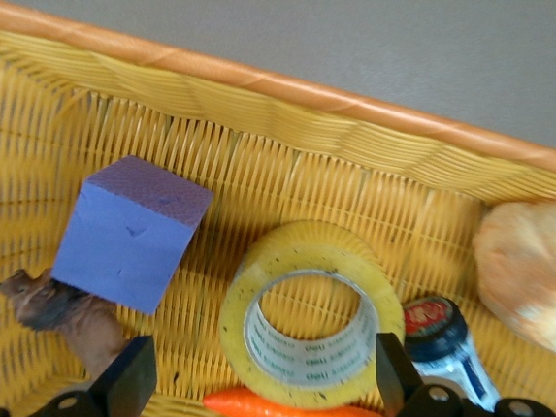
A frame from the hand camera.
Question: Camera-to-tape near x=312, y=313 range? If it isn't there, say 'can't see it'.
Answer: Approx. 275 mm.

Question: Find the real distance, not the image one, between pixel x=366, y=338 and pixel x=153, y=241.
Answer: Approx. 146 mm.

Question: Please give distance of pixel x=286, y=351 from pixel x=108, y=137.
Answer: Approx. 188 mm.

